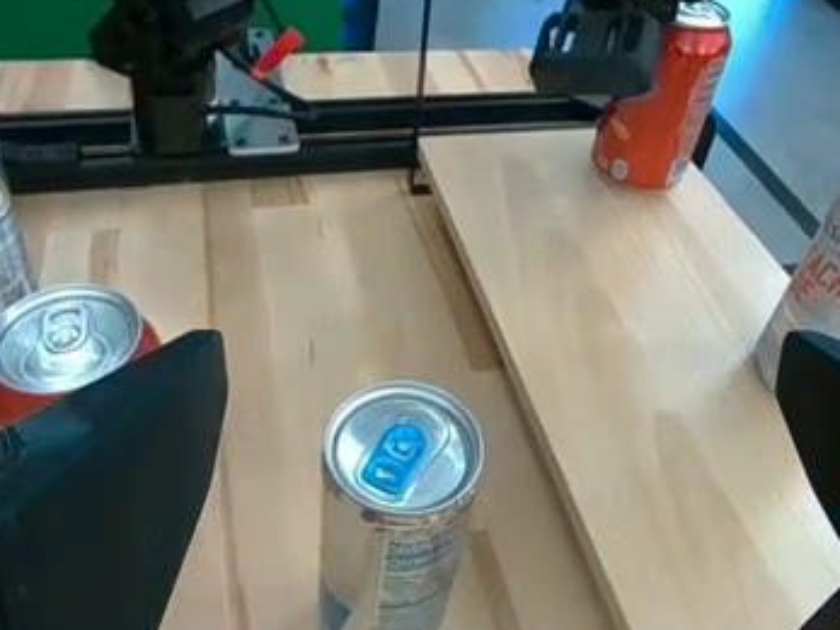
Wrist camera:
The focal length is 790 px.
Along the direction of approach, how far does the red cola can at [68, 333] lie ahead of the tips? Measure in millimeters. 164
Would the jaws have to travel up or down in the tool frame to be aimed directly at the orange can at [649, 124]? down
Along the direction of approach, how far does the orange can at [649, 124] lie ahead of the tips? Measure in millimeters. 409
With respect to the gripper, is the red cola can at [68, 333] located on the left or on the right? left
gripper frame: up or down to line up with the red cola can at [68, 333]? down
